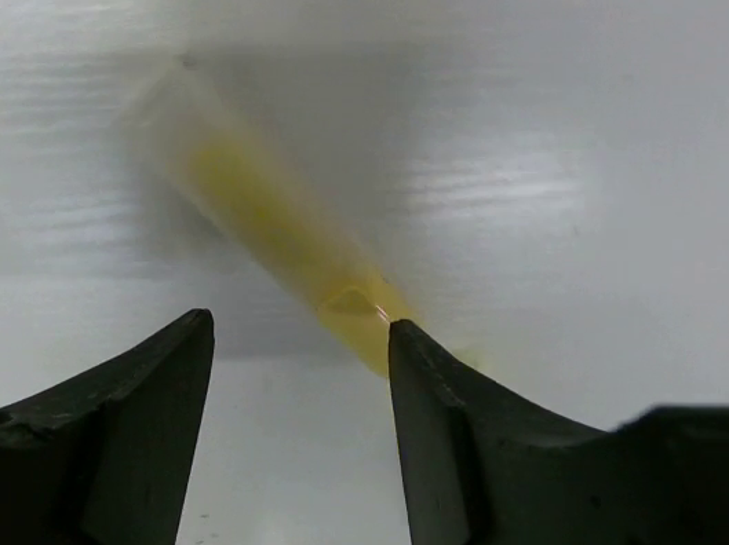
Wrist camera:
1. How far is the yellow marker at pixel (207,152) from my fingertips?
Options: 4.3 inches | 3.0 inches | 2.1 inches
2.1 inches
